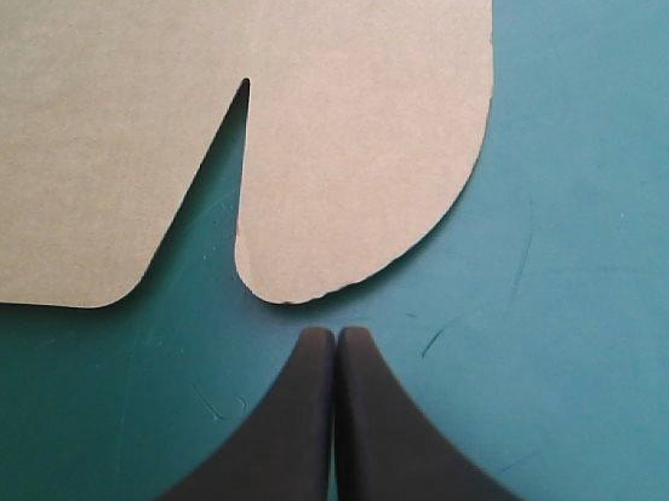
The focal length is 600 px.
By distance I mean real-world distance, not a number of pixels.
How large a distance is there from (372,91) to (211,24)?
79mm

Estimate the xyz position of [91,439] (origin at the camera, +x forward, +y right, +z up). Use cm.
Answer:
(21.3, -8.4, -6.5)

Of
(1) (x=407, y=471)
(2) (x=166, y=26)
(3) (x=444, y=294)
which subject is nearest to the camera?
(1) (x=407, y=471)

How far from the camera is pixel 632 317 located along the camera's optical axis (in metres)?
0.208

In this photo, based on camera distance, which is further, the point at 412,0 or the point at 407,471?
the point at 412,0

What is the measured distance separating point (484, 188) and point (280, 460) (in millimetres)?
171

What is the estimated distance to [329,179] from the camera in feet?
0.761

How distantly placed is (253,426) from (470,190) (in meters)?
0.163

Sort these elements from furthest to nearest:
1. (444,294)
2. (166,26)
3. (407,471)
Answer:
1. (166,26)
2. (444,294)
3. (407,471)

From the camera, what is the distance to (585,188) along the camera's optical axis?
22.2 cm

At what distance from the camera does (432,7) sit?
0.250 metres

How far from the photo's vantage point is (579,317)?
20.9cm

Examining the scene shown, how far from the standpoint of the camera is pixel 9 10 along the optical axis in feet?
0.886

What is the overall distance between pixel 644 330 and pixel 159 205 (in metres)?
0.181

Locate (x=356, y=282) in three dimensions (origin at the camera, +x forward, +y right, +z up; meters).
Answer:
(0.220, 0.008, -0.012)

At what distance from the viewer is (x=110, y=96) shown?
25.2 centimetres

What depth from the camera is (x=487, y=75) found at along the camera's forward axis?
238 mm

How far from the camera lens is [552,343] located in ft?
0.682

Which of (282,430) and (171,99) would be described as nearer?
(282,430)

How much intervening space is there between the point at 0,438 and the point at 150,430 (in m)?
0.054

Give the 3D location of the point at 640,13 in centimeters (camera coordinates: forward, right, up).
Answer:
(24.1, 12.4, 9.6)

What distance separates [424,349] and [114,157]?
14.4 centimetres

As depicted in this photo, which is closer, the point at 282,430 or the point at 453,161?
the point at 282,430
